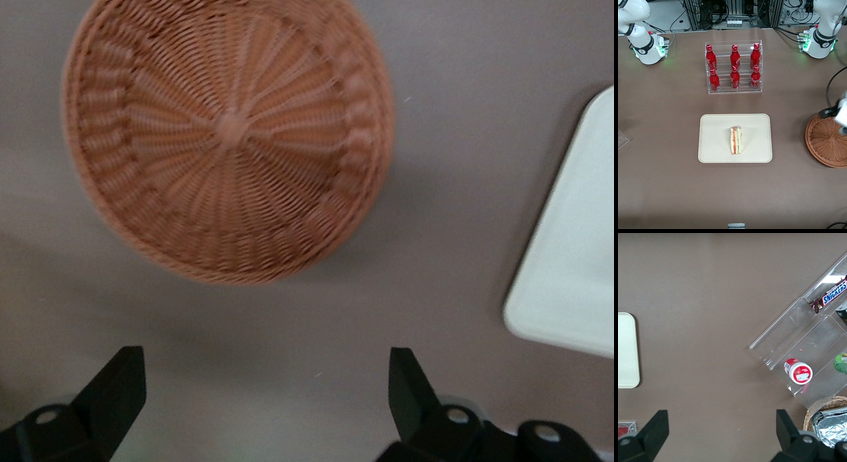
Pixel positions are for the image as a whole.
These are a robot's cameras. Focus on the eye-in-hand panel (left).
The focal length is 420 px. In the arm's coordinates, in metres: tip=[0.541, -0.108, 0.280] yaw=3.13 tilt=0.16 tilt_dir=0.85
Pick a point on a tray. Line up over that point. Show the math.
Tray: at (586, 247)
Where the gripper would land: (314, 196)
Error right in the picture ≈ 0.274 m
Error up in the picture ≈ -0.053 m
Picture right, in the arm's axes = (cos(yaw), sin(yaw)) = (cos(3.13), sin(3.13)) = (-1.000, 0.012)
Picture up, in the arm's axes = (-sin(yaw), cos(yaw)) = (-0.012, -1.000)
Move = error right × picture right + error up × picture up = 0.274 × (-1.000, 0.012) + (-0.053) × (-0.012, -1.000) = (-0.273, 0.056) m
Goal = tip + move = (0.541, -0.108) + (-0.273, 0.056) = (0.268, -0.052) m
Distance to move = √((-0.273)² + 0.056²) = 0.279 m
Already lined up (within 0.02 m)? 0.279 ≥ 0.02, so no
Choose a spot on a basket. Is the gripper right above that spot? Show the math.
Basket: at (229, 118)
Where the gripper would land: (314, 196)
Error right in the picture ≈ -0.082 m
Error up in the picture ≈ 0.076 m
Picture right, in the arm's axes = (cos(yaw), sin(yaw)) = (cos(3.13), sin(3.13)) = (-1.000, 0.012)
Picture up, in the arm's axes = (-sin(yaw), cos(yaw)) = (-0.012, -1.000)
Move = error right × picture right + error up × picture up = -0.082 × (-1.000, 0.012) + 0.076 × (-0.012, -1.000) = (0.081, -0.077) m
Goal = tip + move = (0.541, -0.108) + (0.081, -0.077) = (0.622, -0.185) m
Distance to move = √(0.081² + (-0.077)²) = 0.112 m
Lined up (within 0.02 m)? 0.112 ≥ 0.02, so no
